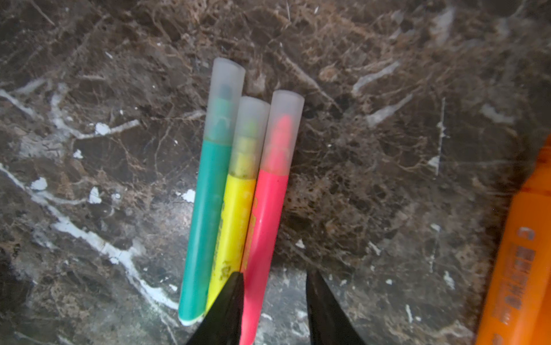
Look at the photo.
For the pink pen located at (287, 102), give the up-or-down offset from the gripper's boresight in the wrist image.
up by 7.5 cm
Tell the distance of the fingers tips to the yellow pen located at (253, 111).
7.7 cm
sideways and vertical correction to aim the gripper at the green pen located at (228, 73)?
left by 2.3 cm; up by 8.6 cm
The pink pen located at (287, 102): how far in front of the fingers, along the direction the hand points?
3.0 cm
How far past the fingertips, in the pointing direction, is the green pen located at (228, 73)?
3.8 cm
how much to nudge the hand left or right for the pink pen located at (287, 102)
right by 0.5 cm
